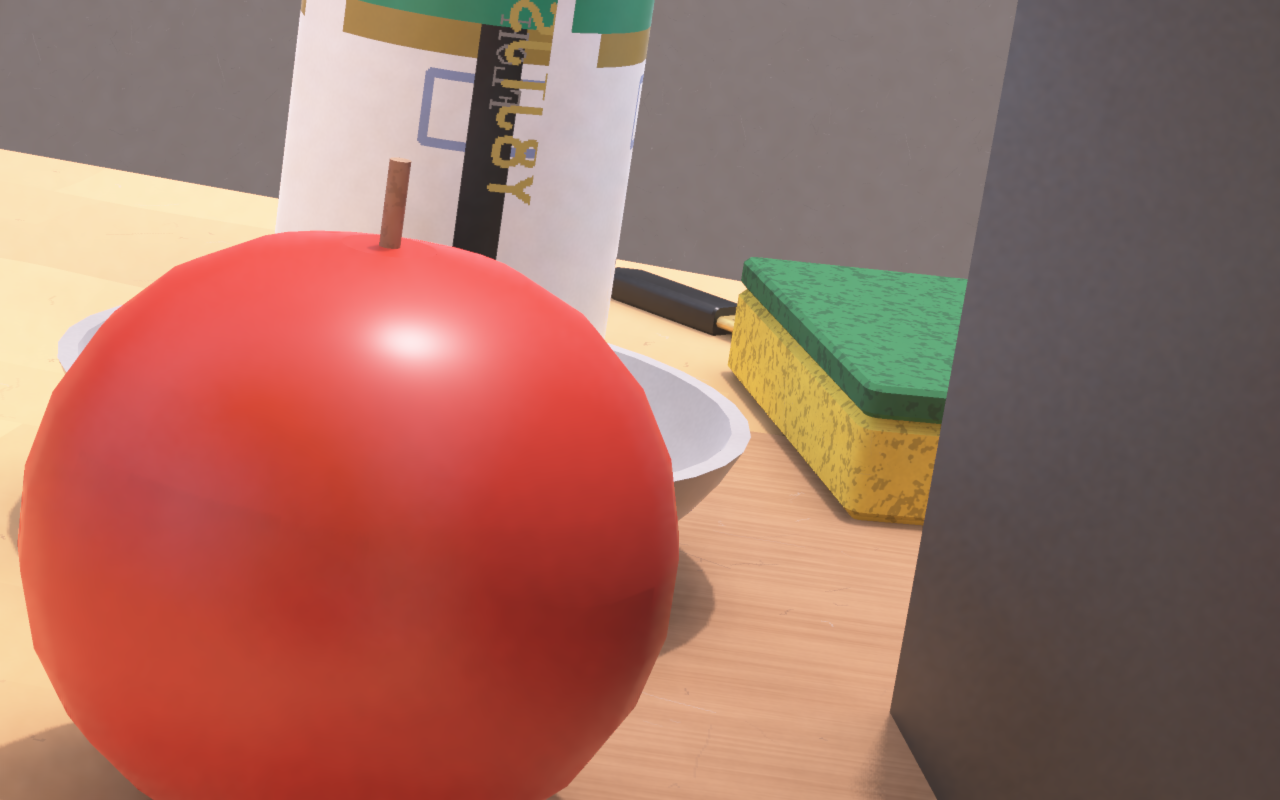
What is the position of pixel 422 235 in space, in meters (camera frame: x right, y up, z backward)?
(-0.041, 0.031, -0.529)

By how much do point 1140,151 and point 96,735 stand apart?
0.136 metres

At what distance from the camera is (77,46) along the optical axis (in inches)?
106.57

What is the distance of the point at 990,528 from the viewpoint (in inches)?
14.41

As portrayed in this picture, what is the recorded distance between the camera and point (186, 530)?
298mm

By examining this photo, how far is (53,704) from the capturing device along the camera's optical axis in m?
0.365

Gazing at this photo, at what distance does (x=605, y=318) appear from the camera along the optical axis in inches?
22.14

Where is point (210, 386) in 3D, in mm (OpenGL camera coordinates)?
(-46, 1, -302)

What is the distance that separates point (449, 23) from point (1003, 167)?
0.168 m

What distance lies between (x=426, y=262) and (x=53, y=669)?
6.2 centimetres

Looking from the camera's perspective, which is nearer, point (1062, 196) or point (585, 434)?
point (585, 434)

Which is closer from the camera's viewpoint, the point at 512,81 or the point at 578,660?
the point at 578,660

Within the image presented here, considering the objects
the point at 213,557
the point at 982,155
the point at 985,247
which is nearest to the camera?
the point at 213,557

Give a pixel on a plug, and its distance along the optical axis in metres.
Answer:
[674,301], 0.625 metres

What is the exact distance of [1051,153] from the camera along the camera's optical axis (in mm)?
357

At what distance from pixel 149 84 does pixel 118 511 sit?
2.484 metres

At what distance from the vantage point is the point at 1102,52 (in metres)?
0.341

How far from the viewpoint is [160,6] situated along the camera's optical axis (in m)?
2.711
